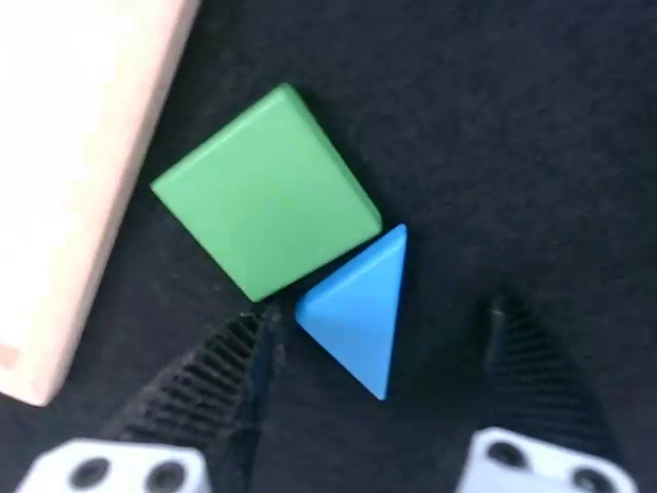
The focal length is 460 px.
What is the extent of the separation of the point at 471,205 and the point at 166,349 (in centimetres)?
9.6

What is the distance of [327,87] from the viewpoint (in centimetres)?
10.3

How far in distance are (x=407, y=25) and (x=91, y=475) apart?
0.10 meters

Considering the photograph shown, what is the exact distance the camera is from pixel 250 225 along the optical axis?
0.11m

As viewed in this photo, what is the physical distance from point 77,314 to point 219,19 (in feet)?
0.30

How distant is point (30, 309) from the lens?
134 millimetres

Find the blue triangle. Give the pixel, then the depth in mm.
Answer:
[358,309], 122 mm

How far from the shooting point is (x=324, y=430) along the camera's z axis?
15.0 centimetres

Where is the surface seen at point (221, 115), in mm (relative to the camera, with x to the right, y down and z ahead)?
(-23, -29, 108)

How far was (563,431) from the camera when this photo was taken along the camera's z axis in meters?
0.08

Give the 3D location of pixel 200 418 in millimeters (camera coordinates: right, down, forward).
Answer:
(-23, 33, 87)

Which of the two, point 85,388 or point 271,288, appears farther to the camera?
point 85,388

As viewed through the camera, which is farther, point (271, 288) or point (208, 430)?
point (271, 288)

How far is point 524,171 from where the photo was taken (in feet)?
0.36

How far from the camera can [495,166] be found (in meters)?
0.11

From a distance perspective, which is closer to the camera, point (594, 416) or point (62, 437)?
point (594, 416)

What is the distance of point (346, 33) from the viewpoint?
3.87 inches

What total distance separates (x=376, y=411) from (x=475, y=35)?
108mm
